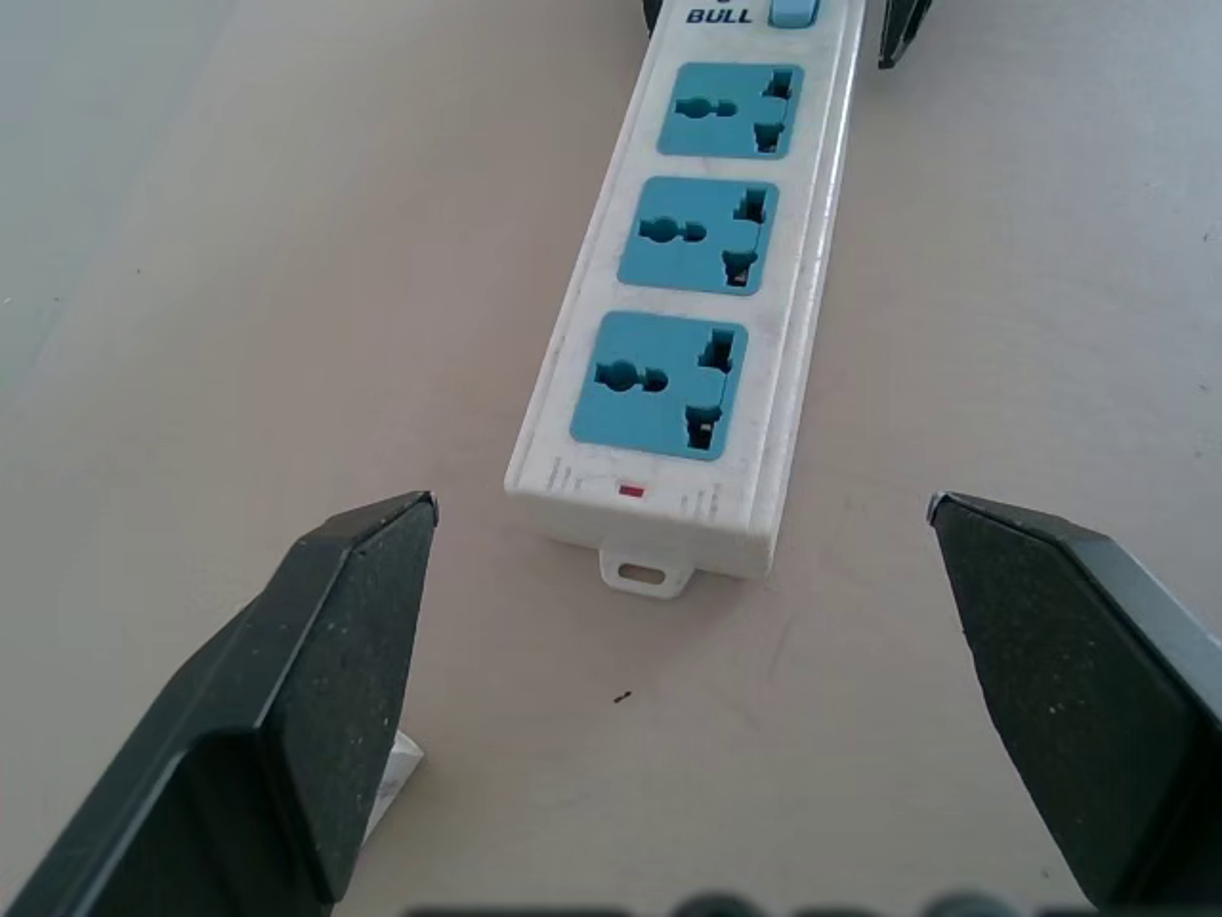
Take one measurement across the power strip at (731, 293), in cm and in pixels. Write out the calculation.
Actual size: about 5.7 cm
Opposite edges: (578, 264), (818, 310)
Size in pixels = sqrt((818 - 578)^2 + (310 - 264)^2) = 244 px
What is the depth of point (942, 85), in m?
0.232
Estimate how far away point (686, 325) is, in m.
0.167
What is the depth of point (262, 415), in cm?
22.6
